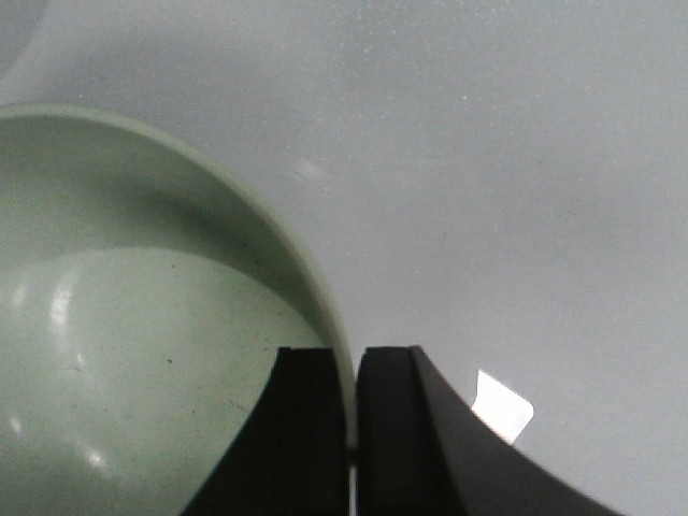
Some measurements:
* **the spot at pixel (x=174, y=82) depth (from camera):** 171 mm.
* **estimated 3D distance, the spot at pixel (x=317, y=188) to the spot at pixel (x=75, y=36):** 94 mm.
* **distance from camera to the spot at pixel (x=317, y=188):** 168 mm.
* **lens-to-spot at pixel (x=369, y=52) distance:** 162 mm.
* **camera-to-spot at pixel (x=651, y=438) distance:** 162 mm.
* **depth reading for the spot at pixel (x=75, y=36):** 174 mm.
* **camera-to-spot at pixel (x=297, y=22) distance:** 164 mm.
